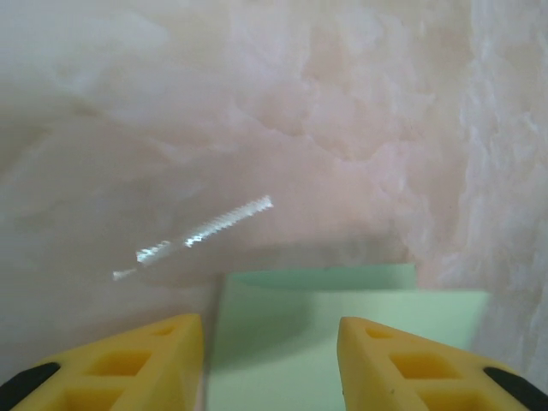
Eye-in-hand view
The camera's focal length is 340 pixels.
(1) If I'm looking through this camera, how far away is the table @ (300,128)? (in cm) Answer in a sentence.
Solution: In camera coordinates, the table @ (300,128) has a depth of 12.0 centimeters.
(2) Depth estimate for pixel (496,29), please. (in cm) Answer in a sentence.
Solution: From where the picture was taken, pixel (496,29) is about 19.3 centimeters away.
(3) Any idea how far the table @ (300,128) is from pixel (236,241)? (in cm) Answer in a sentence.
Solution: From the table @ (300,128) to pixel (236,241) it is 4.6 centimeters.
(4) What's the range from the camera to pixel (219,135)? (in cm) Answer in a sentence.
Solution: The distance between the lens and pixel (219,135) is 10.5 centimeters.
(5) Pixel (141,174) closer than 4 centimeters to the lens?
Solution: No.
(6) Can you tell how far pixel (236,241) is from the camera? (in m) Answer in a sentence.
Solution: Pixel (236,241) is at a depth of 0.105 meters.
